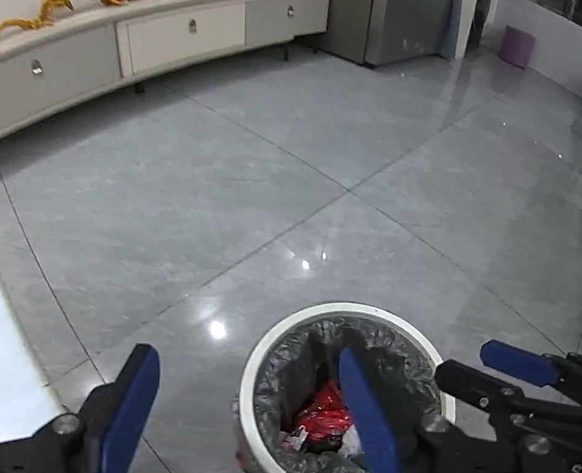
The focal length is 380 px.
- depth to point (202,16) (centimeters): 129.6
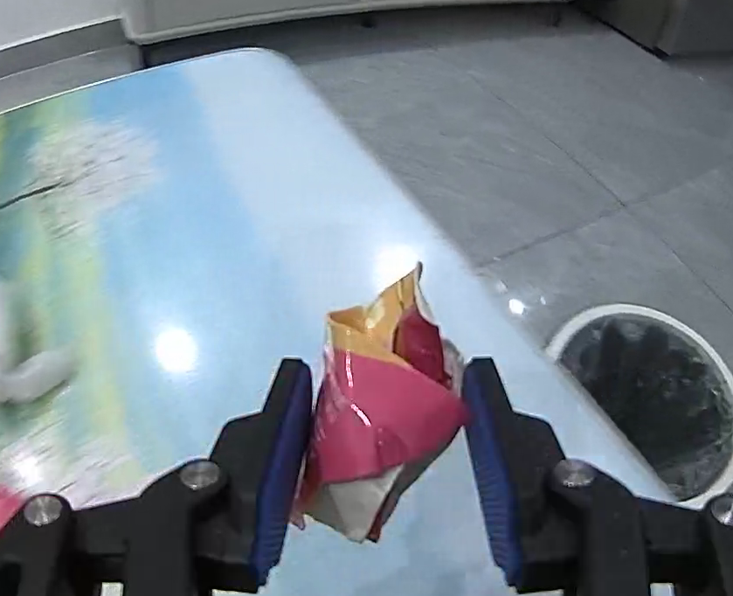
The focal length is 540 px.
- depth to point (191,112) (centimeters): 37.0
